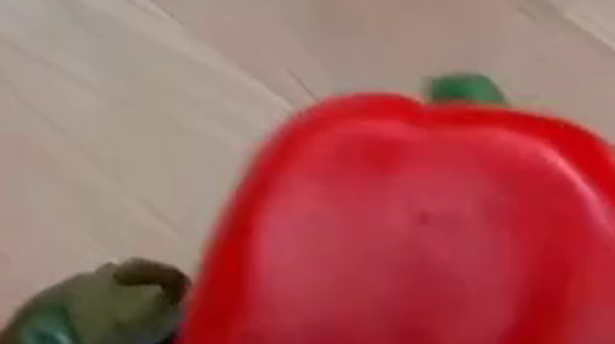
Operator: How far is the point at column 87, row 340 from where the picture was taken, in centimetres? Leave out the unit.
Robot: 12.1
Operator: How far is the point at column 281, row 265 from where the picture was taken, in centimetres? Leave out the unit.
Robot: 7.1
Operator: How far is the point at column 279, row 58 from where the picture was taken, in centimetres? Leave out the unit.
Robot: 15.1
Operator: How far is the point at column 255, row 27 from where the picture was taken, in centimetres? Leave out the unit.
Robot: 15.3
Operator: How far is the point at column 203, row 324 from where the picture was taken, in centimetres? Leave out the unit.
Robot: 7.5
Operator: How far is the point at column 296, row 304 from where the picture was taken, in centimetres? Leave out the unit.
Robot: 7.0
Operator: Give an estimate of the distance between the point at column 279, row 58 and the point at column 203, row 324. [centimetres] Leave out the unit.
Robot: 8.7
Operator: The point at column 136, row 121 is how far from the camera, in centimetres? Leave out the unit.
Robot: 16.0
